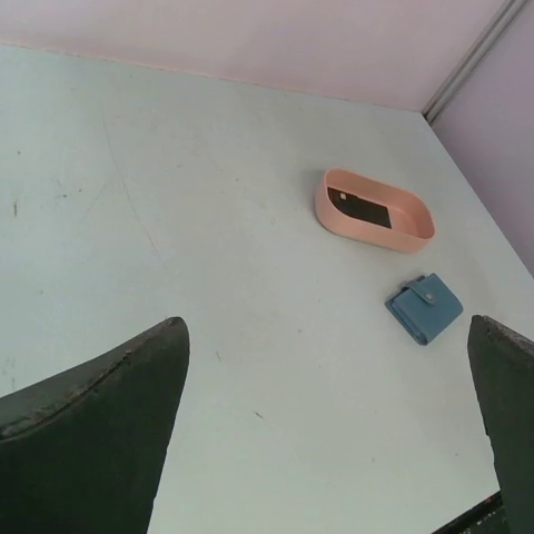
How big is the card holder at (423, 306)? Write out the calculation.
True size ≈ 8.0 cm
Opposite edges: (405, 284), (444, 328)
Size in the image = √((444 - 405)² + (328 - 284)²) = 59 px
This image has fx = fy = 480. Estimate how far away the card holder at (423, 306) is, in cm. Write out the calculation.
Distance = focal length · true size / size in the image = 480 · 8.0 / 59 = 65.1 cm
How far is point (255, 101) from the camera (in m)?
0.78
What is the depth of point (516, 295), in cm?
81.6
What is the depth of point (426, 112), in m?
1.09
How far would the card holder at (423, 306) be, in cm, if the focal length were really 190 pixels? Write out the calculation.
Distance = focal length · true size / size in the image = 190 · 8.0 / 59 = 25.8 cm
